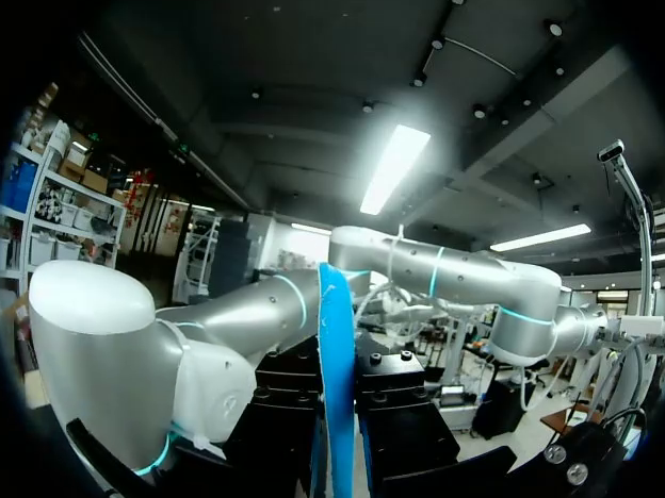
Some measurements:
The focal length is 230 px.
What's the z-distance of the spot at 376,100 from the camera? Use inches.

About 69.8 in.

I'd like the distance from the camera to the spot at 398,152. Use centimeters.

About 186.8 cm.

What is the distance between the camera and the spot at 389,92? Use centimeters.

About 162.0 cm.

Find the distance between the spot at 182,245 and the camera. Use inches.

About 142.5 in.

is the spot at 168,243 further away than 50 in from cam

Yep.

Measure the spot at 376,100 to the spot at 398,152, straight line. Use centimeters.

About 56.9 cm.

